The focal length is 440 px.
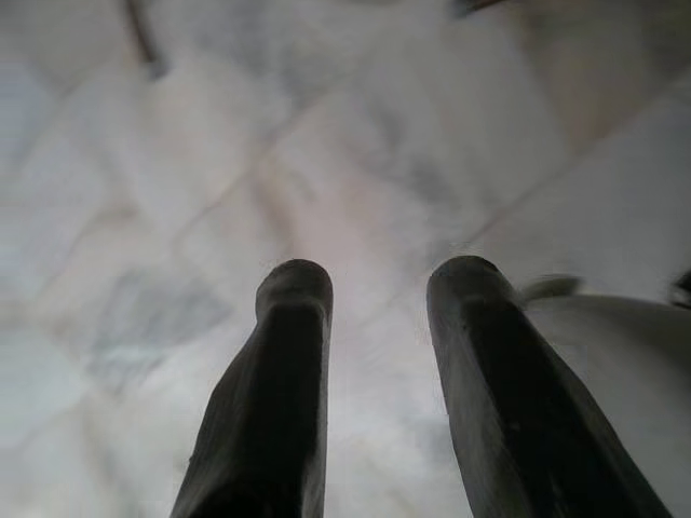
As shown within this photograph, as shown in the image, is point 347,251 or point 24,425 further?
point 24,425

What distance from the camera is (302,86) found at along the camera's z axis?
58.3 centimetres

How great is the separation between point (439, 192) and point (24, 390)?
0.71 meters

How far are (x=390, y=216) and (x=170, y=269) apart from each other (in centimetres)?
32.2

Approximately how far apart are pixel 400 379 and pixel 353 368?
0.07 m

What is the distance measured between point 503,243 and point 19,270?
72.5 centimetres

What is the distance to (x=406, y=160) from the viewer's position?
22.63 inches

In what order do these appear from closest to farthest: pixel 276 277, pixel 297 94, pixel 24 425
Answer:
pixel 276 277
pixel 297 94
pixel 24 425

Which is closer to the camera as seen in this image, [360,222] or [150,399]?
[360,222]

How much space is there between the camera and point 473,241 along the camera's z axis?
57.4 cm

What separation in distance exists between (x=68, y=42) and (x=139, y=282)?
0.43m

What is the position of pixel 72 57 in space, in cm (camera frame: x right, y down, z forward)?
(-45.0, -32.8, 72.2)

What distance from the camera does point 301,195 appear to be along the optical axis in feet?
1.96

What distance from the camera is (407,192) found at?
57.8 cm

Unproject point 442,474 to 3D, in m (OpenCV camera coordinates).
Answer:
(0.133, 0.303, 0.609)

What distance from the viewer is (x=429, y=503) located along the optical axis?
0.61 metres

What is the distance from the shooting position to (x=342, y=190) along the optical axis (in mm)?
589

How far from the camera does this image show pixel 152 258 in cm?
63.3

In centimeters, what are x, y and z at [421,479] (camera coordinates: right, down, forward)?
(10.5, 31.2, 61.3)

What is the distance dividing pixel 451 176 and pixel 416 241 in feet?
0.31

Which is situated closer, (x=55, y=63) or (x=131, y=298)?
(x=131, y=298)

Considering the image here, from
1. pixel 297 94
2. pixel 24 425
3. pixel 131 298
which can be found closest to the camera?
pixel 297 94

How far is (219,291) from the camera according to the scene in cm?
62.3
